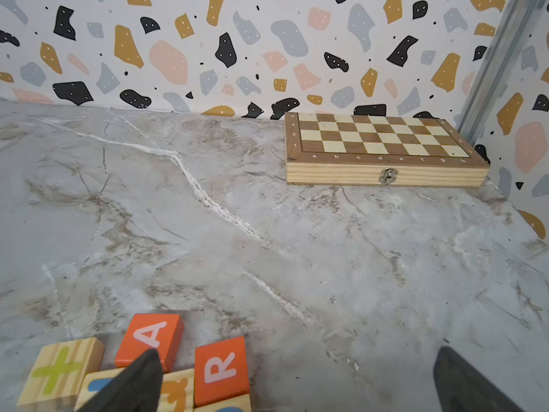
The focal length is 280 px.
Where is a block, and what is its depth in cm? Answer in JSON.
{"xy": [155, 330], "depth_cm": 17.5}
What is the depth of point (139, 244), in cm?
24.2
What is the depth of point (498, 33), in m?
0.404
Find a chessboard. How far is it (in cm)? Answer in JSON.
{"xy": [369, 150], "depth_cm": 32.8}
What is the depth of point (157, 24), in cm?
40.1
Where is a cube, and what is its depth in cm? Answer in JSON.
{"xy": [221, 361], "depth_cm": 16.6}
